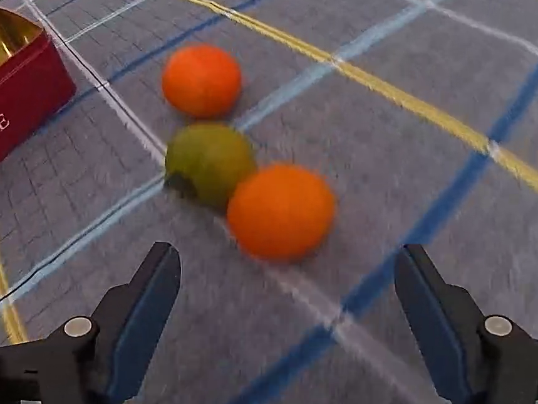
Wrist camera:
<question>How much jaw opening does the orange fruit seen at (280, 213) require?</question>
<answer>Maybe 1.5 in.</answer>
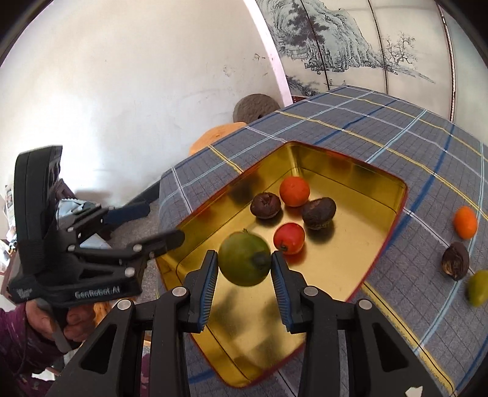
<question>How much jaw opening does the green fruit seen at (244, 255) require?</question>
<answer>Maybe 1.3 in.</answer>
